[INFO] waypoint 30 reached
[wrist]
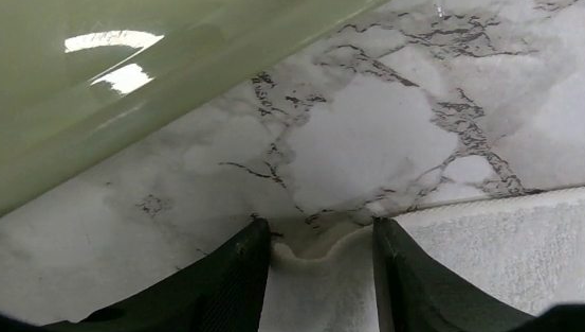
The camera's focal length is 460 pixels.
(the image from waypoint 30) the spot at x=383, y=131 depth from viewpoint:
15 cm
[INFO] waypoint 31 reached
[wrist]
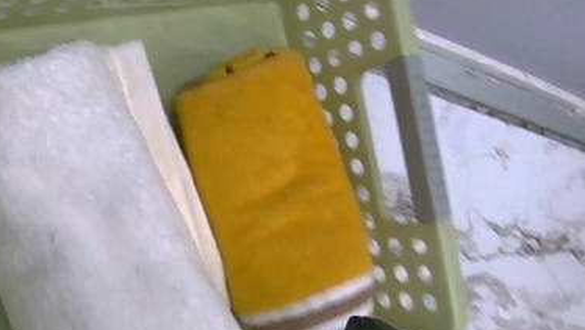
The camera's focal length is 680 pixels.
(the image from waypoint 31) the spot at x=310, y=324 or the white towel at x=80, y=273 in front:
the white towel at x=80, y=273
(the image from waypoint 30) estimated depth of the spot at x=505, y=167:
15 cm
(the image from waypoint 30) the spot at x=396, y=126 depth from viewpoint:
15 cm
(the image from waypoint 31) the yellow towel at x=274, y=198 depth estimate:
33 cm
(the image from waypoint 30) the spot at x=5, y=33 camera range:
14 cm
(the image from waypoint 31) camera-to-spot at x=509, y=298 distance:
49 cm
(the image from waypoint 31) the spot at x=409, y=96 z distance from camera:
35 cm
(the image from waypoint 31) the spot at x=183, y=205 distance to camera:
31 cm
